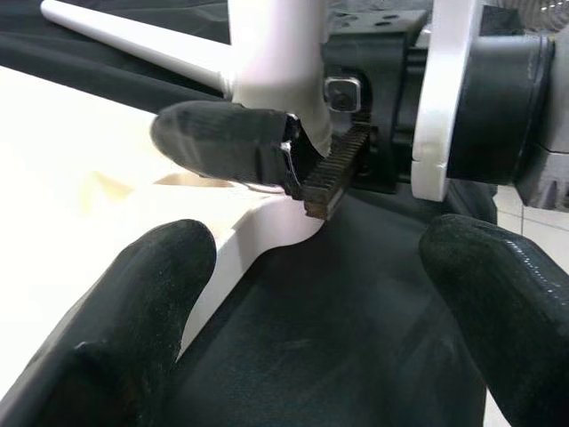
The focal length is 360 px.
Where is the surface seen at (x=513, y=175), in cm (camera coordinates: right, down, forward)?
(6.5, -1.0, 10.3)

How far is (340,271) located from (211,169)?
3.16 inches

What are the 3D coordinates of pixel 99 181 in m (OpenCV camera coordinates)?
(-0.088, -0.014, 0.170)

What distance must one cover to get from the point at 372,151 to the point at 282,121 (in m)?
0.031

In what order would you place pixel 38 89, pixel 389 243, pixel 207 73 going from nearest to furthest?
pixel 389 243, pixel 38 89, pixel 207 73

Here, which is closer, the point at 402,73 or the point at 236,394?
the point at 402,73

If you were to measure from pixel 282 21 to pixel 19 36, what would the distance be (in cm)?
35.2

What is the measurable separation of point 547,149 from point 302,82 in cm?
8.2

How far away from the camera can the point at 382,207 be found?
205mm

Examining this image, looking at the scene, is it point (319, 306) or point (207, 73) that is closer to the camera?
point (319, 306)

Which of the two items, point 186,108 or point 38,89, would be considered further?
point 38,89

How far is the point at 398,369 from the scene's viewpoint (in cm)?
13.5

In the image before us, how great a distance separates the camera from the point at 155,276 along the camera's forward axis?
71 millimetres

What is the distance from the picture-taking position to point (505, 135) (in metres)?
0.098

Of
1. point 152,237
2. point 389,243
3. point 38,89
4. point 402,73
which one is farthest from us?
point 38,89

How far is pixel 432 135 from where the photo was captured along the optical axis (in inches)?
3.96

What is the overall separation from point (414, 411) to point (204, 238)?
0.097 m

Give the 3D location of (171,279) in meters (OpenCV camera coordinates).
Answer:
(-0.024, 0.014, 0.075)

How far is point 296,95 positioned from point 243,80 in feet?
0.076

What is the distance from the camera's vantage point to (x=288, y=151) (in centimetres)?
10.6

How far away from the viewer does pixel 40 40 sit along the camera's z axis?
1.133 ft

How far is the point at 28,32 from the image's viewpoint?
369mm

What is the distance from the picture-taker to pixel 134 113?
204mm
